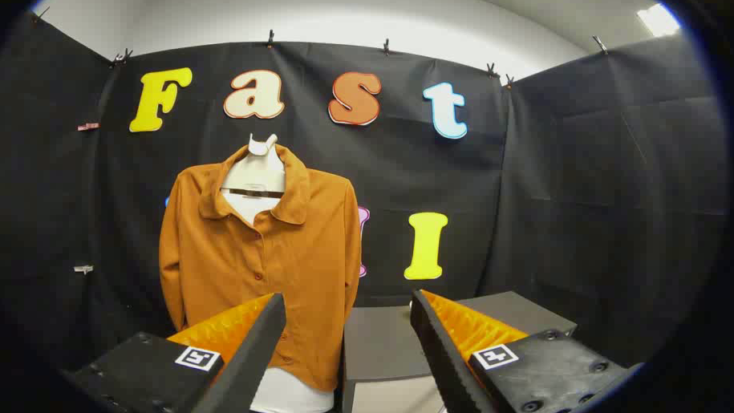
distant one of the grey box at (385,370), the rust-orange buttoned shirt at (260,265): The rust-orange buttoned shirt
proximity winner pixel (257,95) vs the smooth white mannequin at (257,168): The smooth white mannequin at (257,168)
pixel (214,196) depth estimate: 43.6 cm
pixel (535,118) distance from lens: 94.6 cm
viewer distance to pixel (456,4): 102.0 cm
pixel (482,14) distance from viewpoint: 106.0 cm
